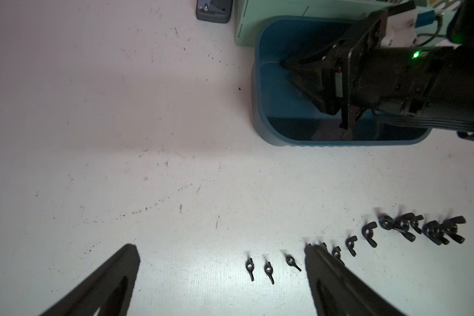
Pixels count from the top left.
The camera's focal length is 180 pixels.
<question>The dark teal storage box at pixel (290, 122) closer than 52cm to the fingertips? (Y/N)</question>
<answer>Y.</answer>
